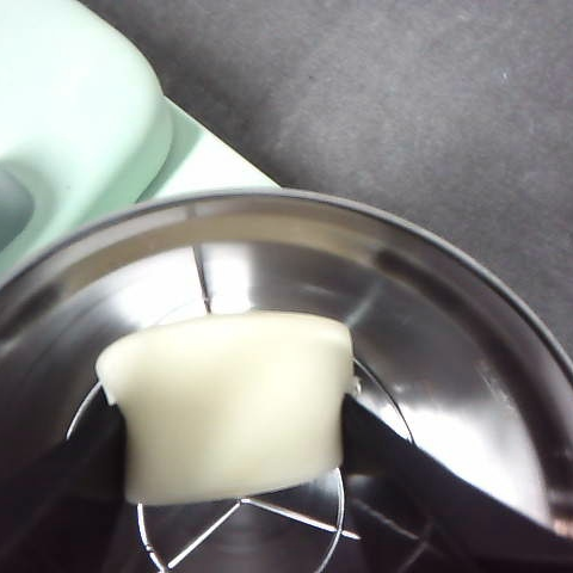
- Which one is less deep in the scene, the steel pot or the smooth cream bun?
- It looks like the smooth cream bun is nearer.
- Quick check: width of the smooth cream bun? Roughly is fine.
- The smooth cream bun: about 43 millimetres.
